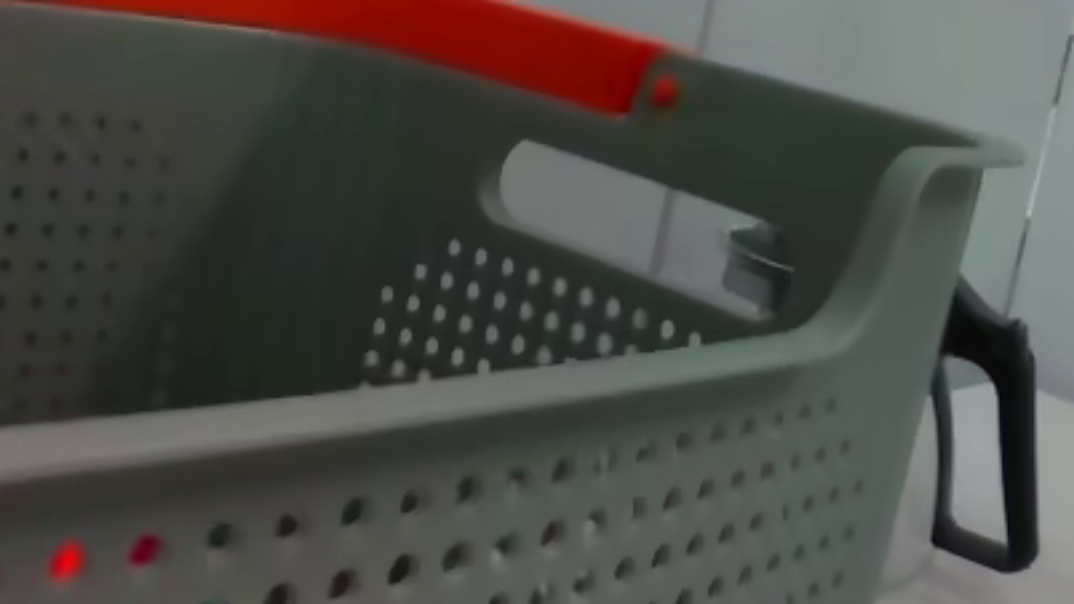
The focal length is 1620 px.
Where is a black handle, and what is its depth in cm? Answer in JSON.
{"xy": [981, 335], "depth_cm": 59.6}
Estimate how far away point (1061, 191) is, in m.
0.990
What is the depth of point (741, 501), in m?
0.300
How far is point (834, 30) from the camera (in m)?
0.754
